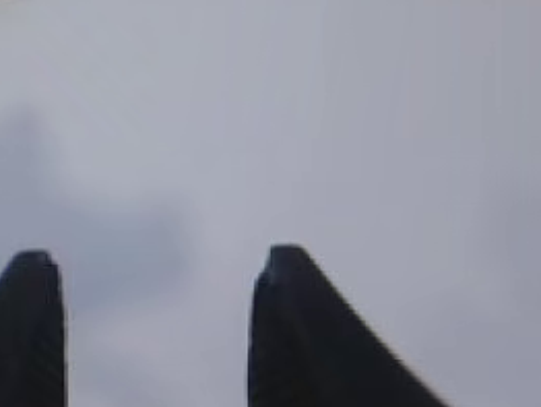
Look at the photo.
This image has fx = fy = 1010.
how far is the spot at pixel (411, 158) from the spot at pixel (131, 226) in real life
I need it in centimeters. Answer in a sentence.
As the crow flies, the spot at pixel (131, 226) to the spot at pixel (411, 158) is 9.8 centimeters.
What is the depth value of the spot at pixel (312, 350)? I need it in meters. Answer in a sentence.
Measured from the camera, the spot at pixel (312, 350) is 0.095 meters away.
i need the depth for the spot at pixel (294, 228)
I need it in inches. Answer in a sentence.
The estimated depth of the spot at pixel (294, 228) from the camera is 13.0 inches.
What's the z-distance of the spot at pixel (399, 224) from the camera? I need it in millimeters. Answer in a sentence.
Looking through the camera, the spot at pixel (399, 224) is about 341 millimeters away.
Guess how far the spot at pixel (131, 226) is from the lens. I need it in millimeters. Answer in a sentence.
In this image, the depth of the spot at pixel (131, 226) is roughly 314 millimeters.
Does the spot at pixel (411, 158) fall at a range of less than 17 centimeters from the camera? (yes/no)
no
